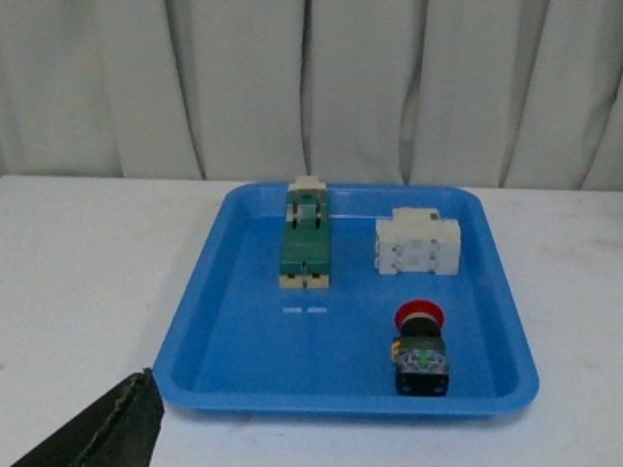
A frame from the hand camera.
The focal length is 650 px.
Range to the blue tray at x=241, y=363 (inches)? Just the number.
19.6

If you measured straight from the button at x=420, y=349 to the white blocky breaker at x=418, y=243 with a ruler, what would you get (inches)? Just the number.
5.7

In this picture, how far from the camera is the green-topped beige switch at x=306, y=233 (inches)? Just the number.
23.7

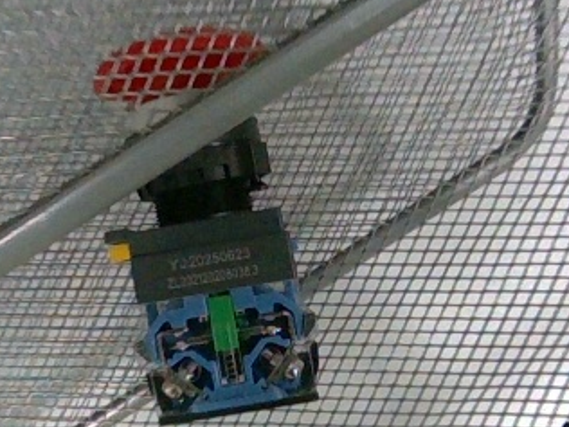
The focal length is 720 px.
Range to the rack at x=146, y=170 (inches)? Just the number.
4.4

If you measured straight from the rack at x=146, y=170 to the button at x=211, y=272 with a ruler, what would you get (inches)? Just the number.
1.5

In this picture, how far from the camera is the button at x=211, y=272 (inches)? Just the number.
5.7

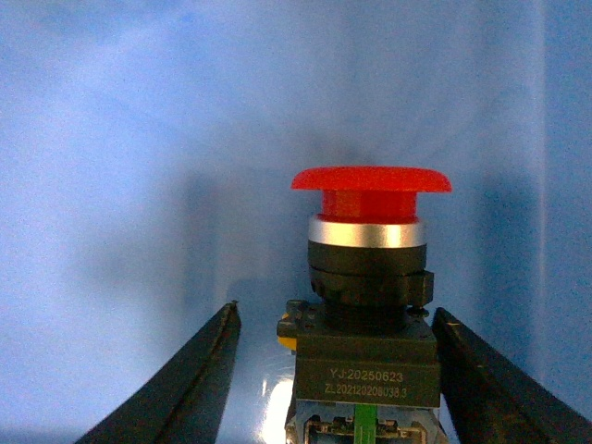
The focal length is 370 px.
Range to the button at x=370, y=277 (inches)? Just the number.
3.2

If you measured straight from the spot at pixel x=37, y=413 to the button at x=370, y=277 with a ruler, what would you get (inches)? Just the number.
4.9

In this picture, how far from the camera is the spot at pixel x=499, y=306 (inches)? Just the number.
4.4

